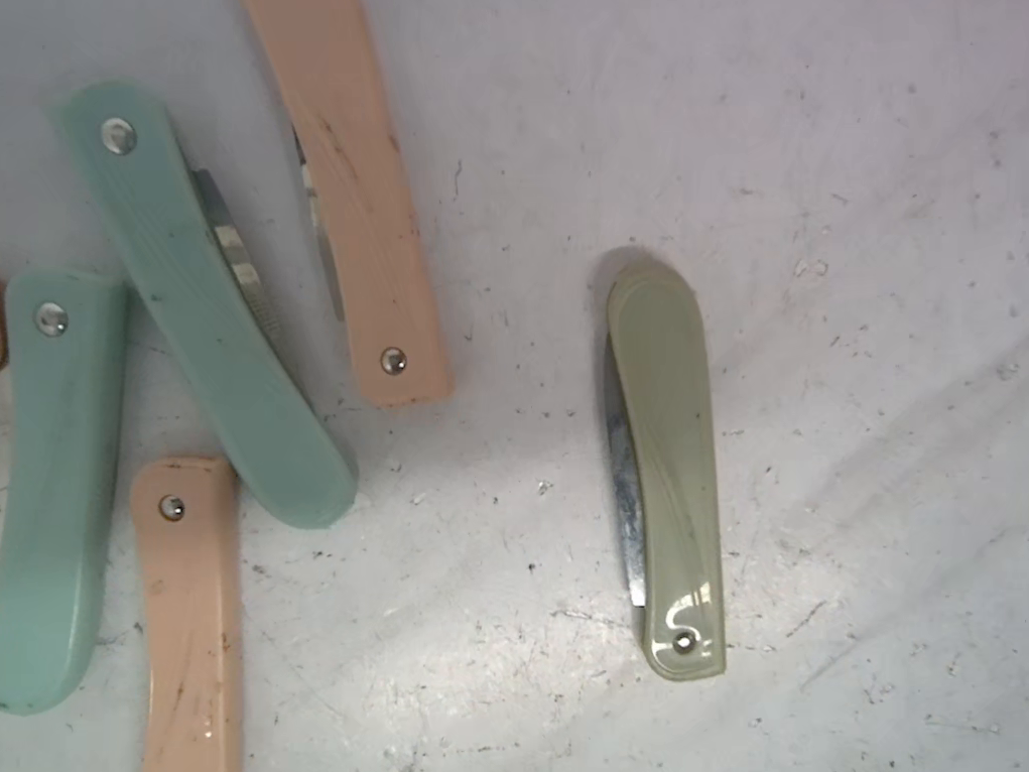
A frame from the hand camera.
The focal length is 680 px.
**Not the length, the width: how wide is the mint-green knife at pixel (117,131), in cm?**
1.9 cm

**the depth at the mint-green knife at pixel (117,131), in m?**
0.138 m

